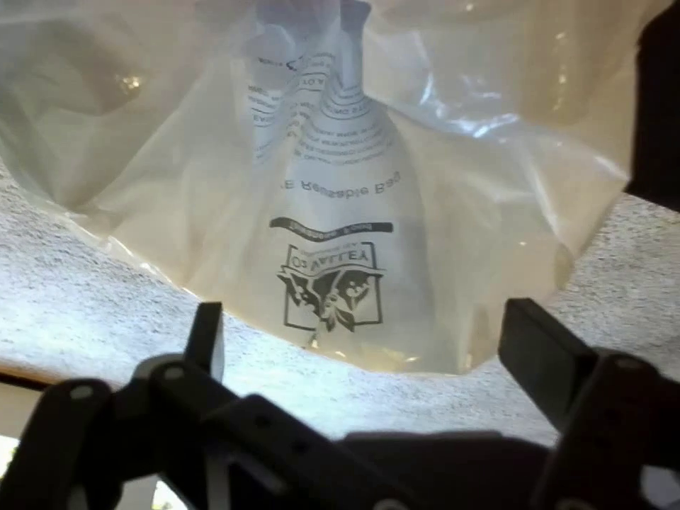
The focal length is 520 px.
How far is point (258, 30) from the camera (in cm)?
39.4
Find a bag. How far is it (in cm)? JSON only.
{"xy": [343, 158], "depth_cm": 35.7}
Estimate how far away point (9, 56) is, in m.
0.176
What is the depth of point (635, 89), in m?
0.167
